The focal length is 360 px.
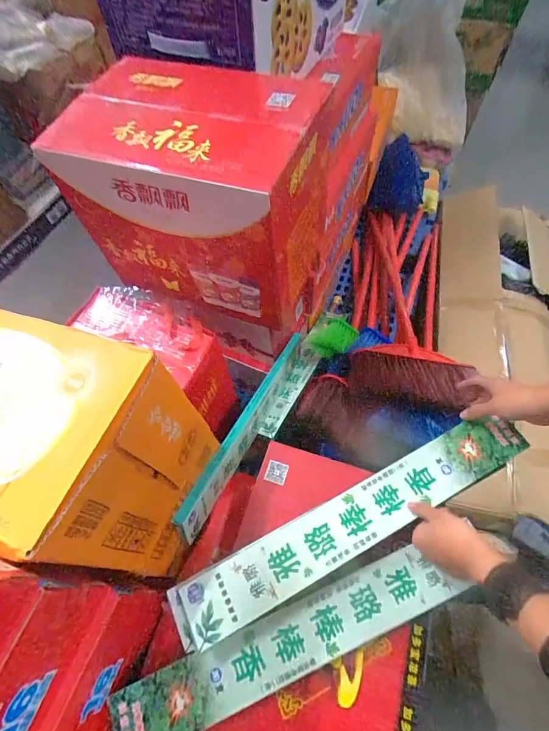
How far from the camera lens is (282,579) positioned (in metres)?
0.43

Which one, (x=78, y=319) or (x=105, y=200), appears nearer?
(x=105, y=200)

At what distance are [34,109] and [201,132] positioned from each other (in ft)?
3.23

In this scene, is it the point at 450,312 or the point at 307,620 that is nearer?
the point at 307,620

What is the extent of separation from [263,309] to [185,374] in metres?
0.18

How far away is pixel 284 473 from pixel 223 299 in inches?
12.36

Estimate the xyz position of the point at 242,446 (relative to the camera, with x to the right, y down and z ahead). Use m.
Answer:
(-0.059, 0.150, 0.671)

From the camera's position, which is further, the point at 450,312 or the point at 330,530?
the point at 450,312

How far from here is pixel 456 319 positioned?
48.11 inches

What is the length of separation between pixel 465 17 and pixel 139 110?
1.24 m

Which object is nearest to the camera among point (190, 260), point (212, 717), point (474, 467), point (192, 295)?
point (212, 717)

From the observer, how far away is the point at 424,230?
4.252 ft

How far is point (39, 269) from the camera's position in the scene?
128.3 cm

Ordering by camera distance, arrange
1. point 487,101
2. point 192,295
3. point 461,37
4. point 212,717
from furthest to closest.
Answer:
point 487,101
point 461,37
point 192,295
point 212,717

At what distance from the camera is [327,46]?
76.0cm

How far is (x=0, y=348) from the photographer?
0.40 m

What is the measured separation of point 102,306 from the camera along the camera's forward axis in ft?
2.20

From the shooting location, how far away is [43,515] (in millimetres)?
304

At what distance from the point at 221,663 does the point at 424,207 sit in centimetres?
136.3

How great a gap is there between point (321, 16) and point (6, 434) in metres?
0.83

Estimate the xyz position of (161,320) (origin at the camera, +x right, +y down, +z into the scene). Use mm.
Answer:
(-203, -82, 651)

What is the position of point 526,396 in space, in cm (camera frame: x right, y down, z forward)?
(31.4, 3.8, 45.1)

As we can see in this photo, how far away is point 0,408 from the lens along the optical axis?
0.36 metres
